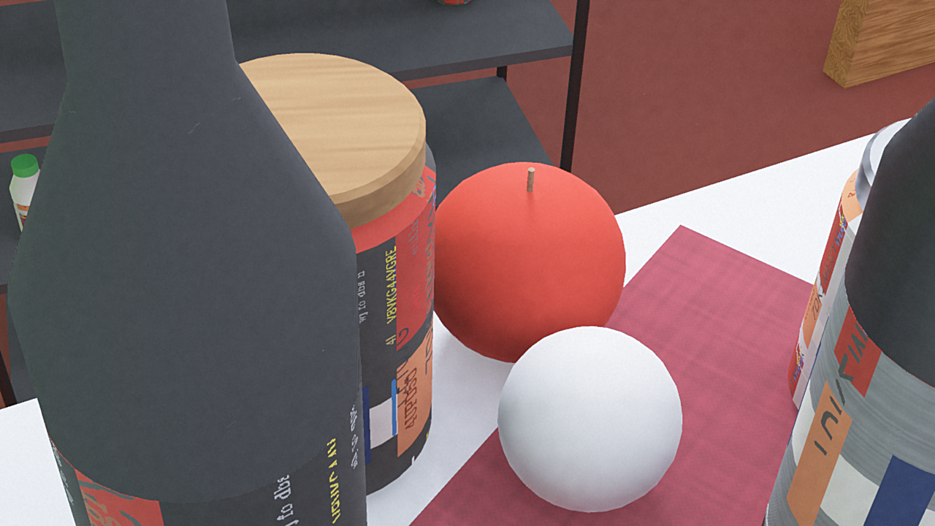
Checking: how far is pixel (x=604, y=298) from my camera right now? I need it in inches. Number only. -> 18.8
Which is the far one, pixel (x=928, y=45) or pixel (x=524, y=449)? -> pixel (x=928, y=45)
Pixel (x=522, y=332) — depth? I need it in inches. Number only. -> 18.5
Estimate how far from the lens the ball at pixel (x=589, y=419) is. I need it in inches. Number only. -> 16.4
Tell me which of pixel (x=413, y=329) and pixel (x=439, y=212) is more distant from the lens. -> pixel (x=439, y=212)
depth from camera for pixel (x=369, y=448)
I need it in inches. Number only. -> 17.2
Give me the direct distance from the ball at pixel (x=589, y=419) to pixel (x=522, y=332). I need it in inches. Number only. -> 2.5
